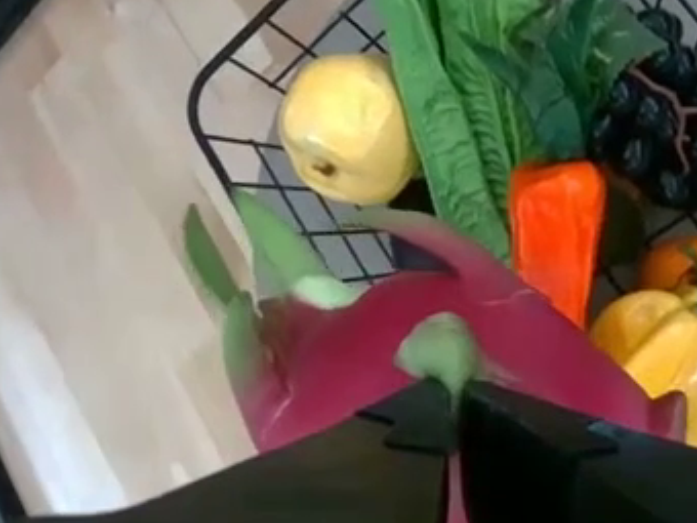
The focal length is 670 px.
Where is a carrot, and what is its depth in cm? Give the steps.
Location: (558, 191)
Opposite edges: (513, 237), (597, 245)
Size in pixels = sqrt((597 - 513)**2 + (245 - 237)**2) = 84 px
Physical size ~ 3.2 cm
Distance from the camera = focal length * physical size / size in pixels = 670 * 3.2 / 84 = 25.5 cm
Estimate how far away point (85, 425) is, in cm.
55.0
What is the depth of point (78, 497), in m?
0.550
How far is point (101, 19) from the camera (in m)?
0.556
